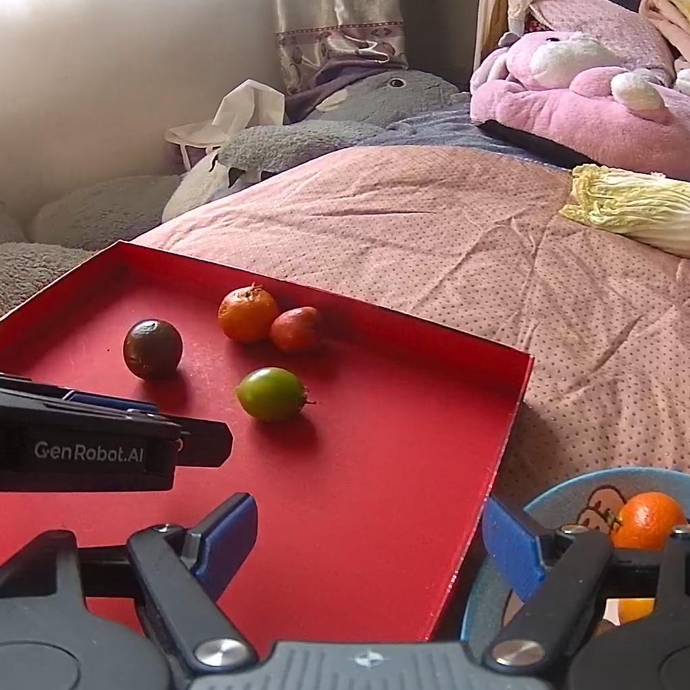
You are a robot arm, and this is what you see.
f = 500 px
gripper opening for the green tomato ... 0.032m
estimated depth of the red tray located at (370,490) ... 0.240m
nearest to cam (the blue cartoon plate|the dark brown fruit located at (154,341)) ... the blue cartoon plate
range to the orange fruit located at (646,521) ... 0.193m
the green tomato depth value ... 0.256m
